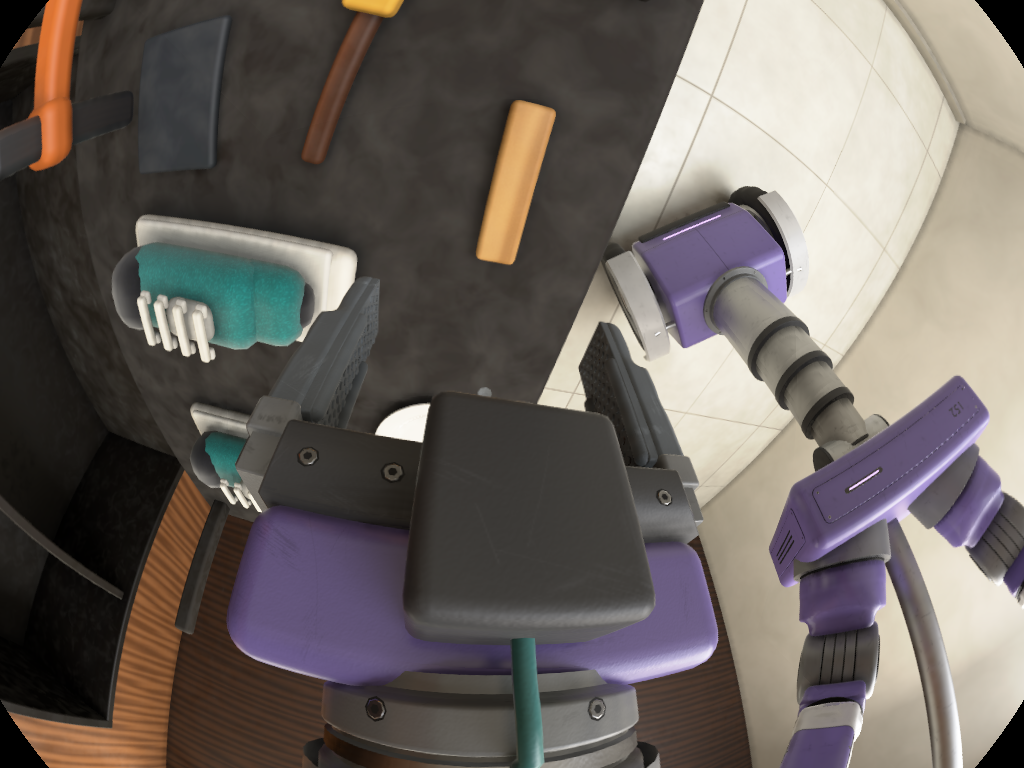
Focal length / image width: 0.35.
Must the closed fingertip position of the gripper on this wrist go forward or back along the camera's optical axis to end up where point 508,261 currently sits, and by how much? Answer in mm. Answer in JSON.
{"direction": "forward", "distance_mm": 122}

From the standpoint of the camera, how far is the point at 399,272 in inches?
11.48

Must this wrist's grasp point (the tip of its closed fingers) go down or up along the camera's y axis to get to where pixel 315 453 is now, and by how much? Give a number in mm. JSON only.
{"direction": "down", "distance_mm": 40}

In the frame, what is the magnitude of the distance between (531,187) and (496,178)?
0.026 meters

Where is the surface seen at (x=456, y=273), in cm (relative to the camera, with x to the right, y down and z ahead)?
(-4.7, -9.4, 29.7)

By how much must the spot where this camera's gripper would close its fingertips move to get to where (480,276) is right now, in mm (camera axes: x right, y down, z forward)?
(-16, -66, 144)

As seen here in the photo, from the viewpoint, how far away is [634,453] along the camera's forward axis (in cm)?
10.5

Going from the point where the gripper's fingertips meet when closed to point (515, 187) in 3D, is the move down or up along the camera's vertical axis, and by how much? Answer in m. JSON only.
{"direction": "up", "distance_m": 0.117}

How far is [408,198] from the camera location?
24.9cm

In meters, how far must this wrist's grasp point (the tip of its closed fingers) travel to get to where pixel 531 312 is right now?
0.178

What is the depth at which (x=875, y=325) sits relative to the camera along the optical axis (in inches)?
46.58

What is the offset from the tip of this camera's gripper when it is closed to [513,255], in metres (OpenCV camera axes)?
(0.012, -0.076, 0.119)

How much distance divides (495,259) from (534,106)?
0.124 meters

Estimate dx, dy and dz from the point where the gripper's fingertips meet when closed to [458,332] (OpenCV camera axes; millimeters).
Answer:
(-39, -23, 182)

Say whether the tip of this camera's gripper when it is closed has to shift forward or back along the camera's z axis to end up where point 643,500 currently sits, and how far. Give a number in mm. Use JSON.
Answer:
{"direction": "back", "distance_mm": 80}

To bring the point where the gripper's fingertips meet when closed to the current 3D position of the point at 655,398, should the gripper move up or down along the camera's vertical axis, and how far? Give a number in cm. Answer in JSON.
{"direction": "down", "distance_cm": 3.1}

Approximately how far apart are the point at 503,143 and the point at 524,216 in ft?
0.193

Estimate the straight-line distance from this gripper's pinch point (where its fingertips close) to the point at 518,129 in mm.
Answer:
159

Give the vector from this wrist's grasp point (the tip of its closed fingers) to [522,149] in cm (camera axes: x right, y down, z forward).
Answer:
(1.8, -13.8, 6.2)

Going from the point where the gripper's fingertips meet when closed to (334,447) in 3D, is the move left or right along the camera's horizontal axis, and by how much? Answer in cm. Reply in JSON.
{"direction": "left", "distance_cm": 2.5}
